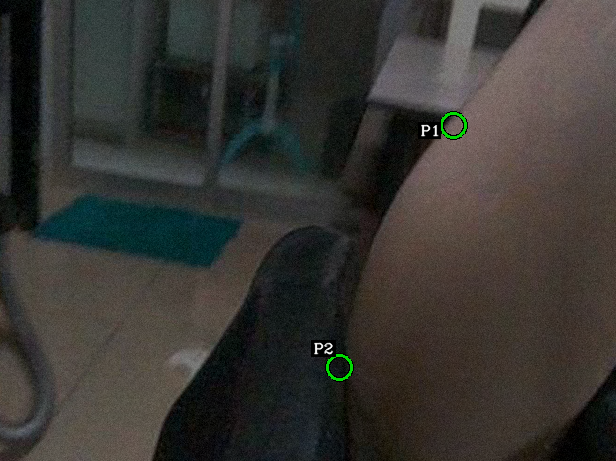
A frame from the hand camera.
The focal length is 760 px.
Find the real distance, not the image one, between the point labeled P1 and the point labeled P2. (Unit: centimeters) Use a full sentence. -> The distance separating the point labeled P1 and the point labeled P2 is roughly 2.2 cm.
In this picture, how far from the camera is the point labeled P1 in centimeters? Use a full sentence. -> The depth of the point labeled P1 is 6.2 cm.
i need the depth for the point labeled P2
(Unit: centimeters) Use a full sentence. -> The point labeled P2 sits 6.1 cm from the camera.
